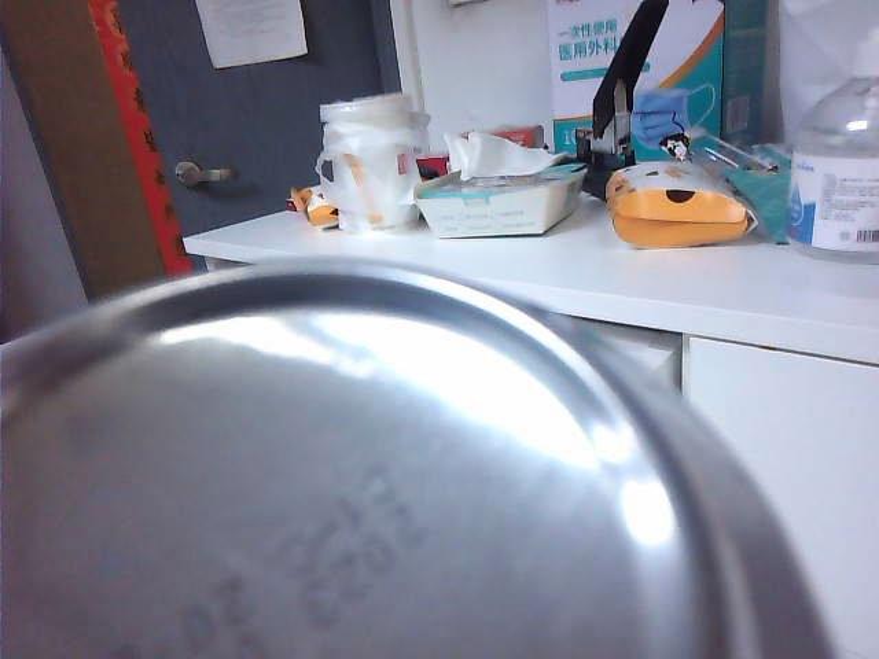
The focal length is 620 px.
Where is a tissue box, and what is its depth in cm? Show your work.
Position in the image: (499, 205)
Edge pixels: (418, 208), (577, 197)
Span in pixels = √((577 − 418)² + (208 − 197)²) = 159 px
Real span ≈ 14.7 cm
Depth = focal length × real span / span in pixels = 620 × 14.7 / 159 = 57.3 cm
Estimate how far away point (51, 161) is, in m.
1.602
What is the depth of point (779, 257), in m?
0.413
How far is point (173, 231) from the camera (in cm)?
184.2
